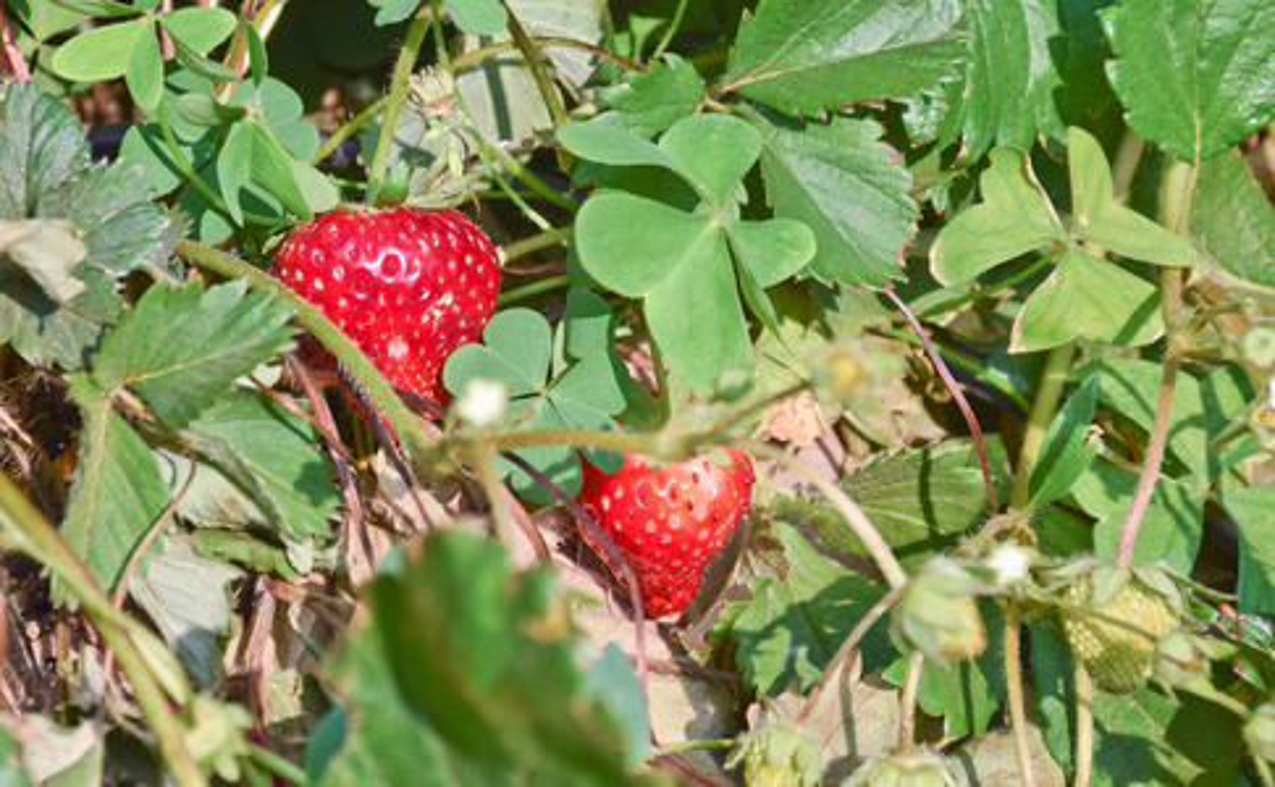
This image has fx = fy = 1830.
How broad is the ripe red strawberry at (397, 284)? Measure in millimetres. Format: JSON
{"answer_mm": 33}

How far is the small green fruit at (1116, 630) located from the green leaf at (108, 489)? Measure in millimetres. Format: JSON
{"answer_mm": 141}

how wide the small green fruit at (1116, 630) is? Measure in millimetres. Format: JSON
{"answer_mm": 17}

